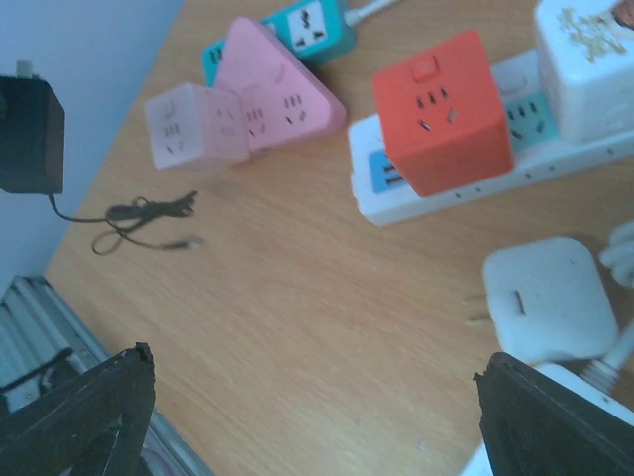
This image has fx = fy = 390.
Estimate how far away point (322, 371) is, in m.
0.283
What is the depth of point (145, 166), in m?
0.488
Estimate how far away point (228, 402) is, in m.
0.317
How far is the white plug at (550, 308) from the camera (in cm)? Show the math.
Actual span ≈ 6.5 cm
Edge pixels: (535, 242), (563, 360)
Apparent span = sqrt((563 - 535)^2 + (360 - 242)^2) = 121 px
Depth = focal length * actual span / apparent span = 390 * 6.5 / 121 = 21.0 cm
